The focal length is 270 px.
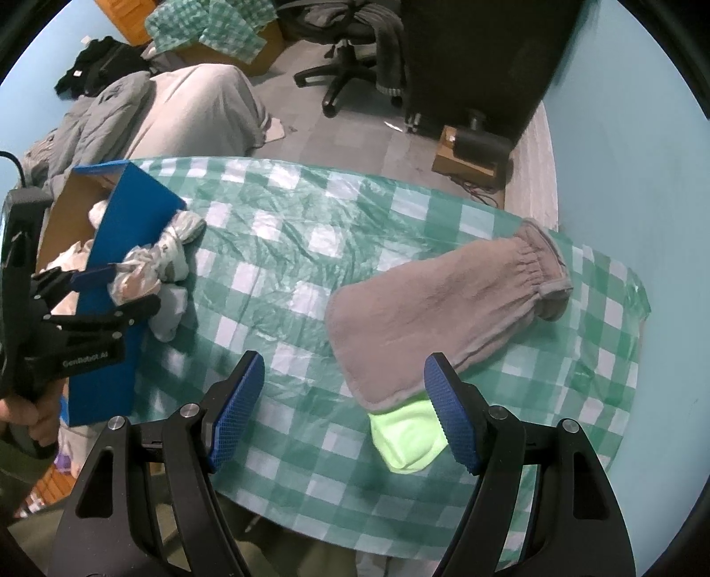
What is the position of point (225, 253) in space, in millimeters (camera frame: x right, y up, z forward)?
(-129, 38, 279)

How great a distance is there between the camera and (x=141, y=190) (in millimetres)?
229

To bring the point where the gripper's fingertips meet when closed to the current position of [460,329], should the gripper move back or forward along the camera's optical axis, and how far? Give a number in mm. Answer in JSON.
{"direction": "forward", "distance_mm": 69}

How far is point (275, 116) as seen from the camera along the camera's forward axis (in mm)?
1186

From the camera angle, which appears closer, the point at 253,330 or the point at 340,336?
the point at 340,336

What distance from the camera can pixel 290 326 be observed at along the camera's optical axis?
25.3 cm

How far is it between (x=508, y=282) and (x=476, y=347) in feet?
0.184

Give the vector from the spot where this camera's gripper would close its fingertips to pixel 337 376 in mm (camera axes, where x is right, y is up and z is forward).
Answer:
(-6, -43, 110)

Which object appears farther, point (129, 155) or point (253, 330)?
point (129, 155)

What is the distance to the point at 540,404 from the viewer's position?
200mm

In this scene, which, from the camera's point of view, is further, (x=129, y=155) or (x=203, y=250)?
(x=129, y=155)

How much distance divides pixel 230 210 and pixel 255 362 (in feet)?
0.775

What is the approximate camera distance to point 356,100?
1.131 meters

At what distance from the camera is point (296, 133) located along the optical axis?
44.91 inches

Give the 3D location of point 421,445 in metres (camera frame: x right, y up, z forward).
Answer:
(0.068, -0.137, 0.203)

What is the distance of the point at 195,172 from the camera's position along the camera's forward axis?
12.18 inches

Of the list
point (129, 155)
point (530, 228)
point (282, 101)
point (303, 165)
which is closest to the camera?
point (530, 228)

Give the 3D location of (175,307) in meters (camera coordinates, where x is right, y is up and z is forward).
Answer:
(-0.174, -0.020, 0.247)

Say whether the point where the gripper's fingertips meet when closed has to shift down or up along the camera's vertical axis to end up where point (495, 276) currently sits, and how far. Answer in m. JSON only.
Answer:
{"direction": "up", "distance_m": 0.045}

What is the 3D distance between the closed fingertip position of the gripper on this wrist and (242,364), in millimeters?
50

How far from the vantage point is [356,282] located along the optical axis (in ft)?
0.824

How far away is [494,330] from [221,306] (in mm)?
258

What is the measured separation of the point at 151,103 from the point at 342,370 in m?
1.316

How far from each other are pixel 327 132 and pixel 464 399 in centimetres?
128.3

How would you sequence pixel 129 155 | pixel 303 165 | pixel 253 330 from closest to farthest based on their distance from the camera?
pixel 253 330 < pixel 303 165 < pixel 129 155

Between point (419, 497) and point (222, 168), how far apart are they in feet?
1.429

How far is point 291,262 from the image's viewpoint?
0.264 m
